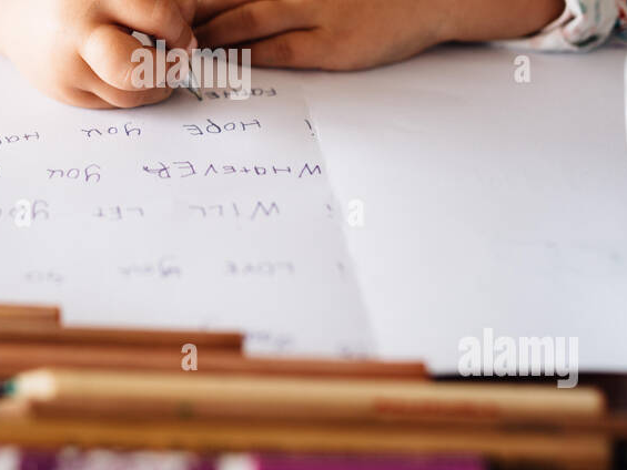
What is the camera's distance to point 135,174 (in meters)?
0.39

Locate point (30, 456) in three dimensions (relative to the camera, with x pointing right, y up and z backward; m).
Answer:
(-0.07, -0.05, -0.25)

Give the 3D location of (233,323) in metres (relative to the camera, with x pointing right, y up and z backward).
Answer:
(-0.03, -0.03, -0.32)

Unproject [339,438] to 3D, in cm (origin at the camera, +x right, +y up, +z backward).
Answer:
(1, -5, -26)

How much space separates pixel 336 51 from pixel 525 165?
0.10 m

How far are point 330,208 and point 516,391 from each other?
0.41 ft

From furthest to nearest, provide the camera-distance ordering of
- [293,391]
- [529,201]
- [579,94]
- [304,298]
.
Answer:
[579,94], [529,201], [304,298], [293,391]

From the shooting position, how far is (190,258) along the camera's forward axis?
345 mm

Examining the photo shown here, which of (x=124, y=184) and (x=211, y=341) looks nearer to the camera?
(x=211, y=341)

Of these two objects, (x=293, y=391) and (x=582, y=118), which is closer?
(x=293, y=391)

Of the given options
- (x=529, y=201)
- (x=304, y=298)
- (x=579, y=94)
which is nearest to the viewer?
(x=304, y=298)

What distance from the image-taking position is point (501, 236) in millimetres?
376

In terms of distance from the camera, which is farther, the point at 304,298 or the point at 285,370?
the point at 304,298

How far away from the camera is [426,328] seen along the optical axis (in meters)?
0.33

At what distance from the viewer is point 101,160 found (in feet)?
1.29

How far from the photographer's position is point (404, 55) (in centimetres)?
49

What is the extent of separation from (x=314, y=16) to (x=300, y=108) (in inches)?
1.9

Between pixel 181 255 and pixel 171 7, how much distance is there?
13 cm

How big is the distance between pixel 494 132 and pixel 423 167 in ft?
0.16

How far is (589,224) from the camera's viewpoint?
1.28 ft

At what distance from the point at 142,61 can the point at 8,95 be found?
7 centimetres

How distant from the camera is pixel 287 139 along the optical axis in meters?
0.42

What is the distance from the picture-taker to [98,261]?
1.11ft
